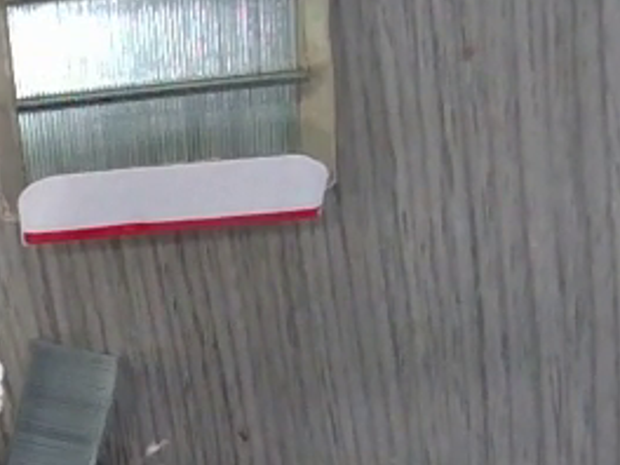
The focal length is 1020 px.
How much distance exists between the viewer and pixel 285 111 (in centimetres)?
13.3

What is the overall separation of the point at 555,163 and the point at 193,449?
0.06 meters

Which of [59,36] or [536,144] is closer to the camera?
[59,36]

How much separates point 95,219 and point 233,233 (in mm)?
23

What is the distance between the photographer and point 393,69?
14.1 cm

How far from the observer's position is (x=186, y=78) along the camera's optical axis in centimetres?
12.9

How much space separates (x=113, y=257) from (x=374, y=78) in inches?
1.60

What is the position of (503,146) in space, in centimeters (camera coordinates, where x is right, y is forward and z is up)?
(2.4, 14.7, 1.1)

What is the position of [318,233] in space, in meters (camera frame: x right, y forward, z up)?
(0.000, 0.143, 0.000)

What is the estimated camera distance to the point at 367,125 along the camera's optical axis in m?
0.14

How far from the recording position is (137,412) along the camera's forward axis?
0.14 meters

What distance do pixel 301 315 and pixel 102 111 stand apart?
4.0cm

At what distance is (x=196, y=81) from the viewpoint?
13.0 cm

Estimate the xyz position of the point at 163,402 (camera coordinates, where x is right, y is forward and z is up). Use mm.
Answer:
(-21, 144, -24)

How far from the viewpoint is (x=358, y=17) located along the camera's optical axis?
0.14 meters

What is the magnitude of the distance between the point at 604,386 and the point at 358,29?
0.06 m

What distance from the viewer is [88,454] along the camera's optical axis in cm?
14.2

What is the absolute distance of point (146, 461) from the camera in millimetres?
145
